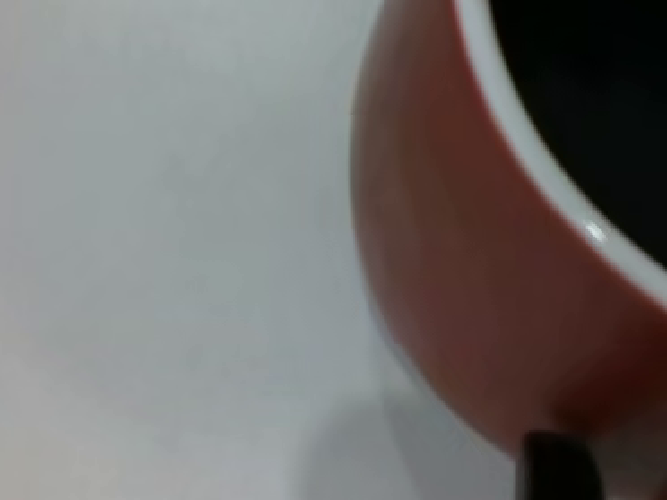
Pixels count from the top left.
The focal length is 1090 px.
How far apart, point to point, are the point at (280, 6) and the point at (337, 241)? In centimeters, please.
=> 5.0 cm
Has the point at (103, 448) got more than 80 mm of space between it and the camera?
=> yep
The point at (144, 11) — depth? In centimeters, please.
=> 21.5 cm
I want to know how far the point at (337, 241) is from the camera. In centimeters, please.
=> 20.2 cm
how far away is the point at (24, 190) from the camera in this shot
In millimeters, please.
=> 202 mm
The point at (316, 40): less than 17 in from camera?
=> yep
